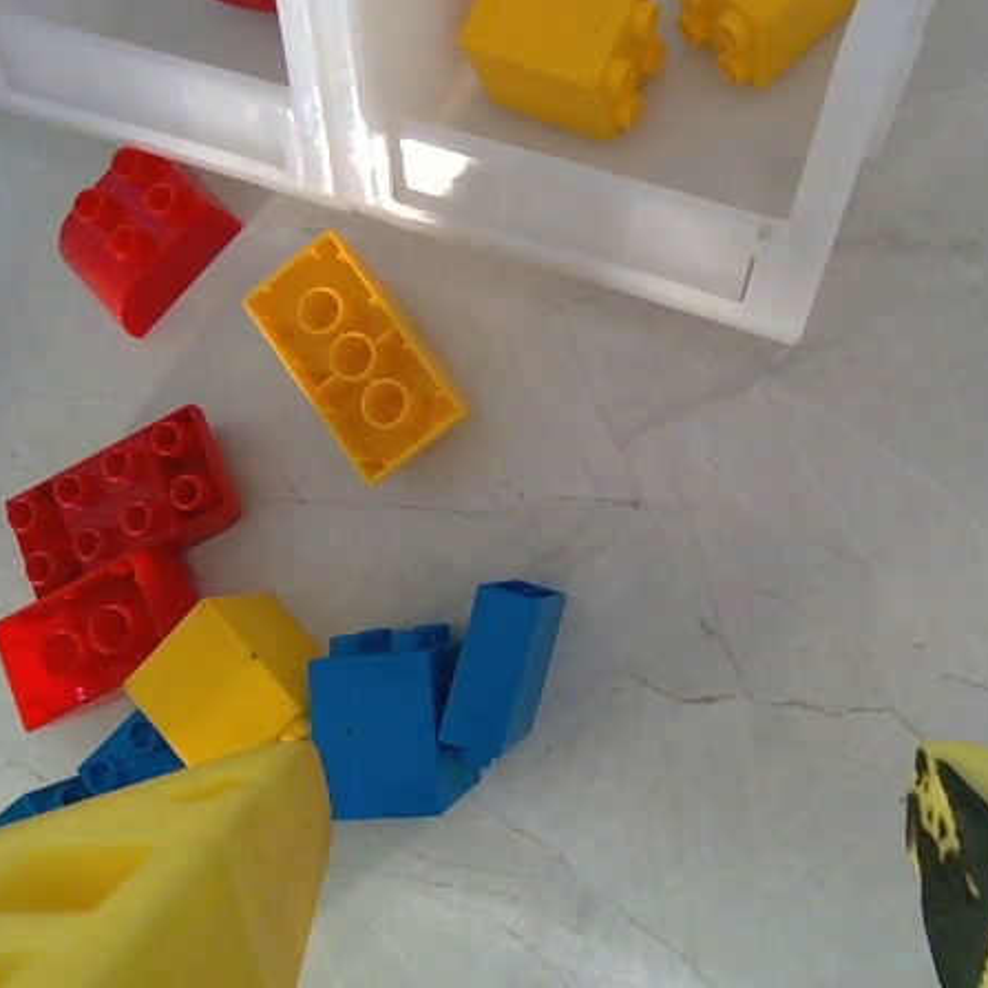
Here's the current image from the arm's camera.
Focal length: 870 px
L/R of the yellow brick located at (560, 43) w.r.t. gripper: left
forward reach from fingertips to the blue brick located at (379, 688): 9.4 cm
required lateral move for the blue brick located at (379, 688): left
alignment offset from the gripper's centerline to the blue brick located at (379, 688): left by 5.5 cm and down by 6.8 cm
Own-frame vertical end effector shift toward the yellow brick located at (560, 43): up
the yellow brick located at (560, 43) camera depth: 21.2 cm
